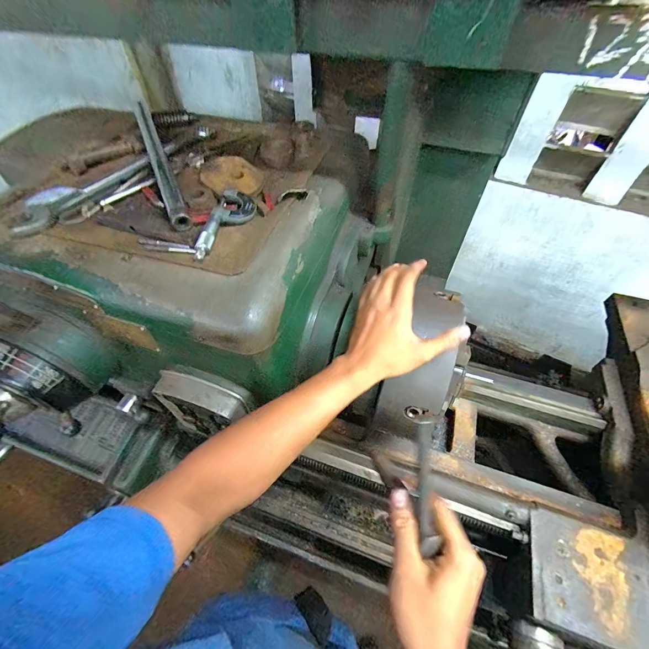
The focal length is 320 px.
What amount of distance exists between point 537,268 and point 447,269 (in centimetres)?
48.2

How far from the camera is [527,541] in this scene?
49.2 cm

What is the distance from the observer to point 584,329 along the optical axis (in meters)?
1.46

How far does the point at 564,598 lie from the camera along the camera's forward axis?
44.5 cm

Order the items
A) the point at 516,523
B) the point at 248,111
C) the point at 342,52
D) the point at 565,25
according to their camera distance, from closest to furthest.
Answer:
the point at 565,25 → the point at 342,52 → the point at 516,523 → the point at 248,111

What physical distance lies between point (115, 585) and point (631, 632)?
2.074 feet

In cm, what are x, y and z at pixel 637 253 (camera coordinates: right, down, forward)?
(118.9, -27.0, 120.5)

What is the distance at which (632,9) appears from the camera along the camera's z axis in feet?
0.98

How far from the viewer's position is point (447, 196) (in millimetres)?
1049

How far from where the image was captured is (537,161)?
115.5 cm

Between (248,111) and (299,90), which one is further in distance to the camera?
(248,111)

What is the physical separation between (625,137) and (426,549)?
1.37m

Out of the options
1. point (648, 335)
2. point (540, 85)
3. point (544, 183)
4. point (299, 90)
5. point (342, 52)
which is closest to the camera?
point (342, 52)

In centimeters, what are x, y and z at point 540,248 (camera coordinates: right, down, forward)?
(91.9, -32.4, 135.1)

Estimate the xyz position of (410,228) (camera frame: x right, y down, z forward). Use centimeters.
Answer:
(30.8, -34.4, 113.0)

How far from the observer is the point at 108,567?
236mm

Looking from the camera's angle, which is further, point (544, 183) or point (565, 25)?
point (544, 183)

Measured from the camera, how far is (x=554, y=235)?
1.30 meters

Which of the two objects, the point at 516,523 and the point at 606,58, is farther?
the point at 516,523

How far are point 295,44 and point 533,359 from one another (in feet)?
6.14

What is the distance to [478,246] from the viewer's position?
143.1cm

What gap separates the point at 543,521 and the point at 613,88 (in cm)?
120.8

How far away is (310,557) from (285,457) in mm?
736
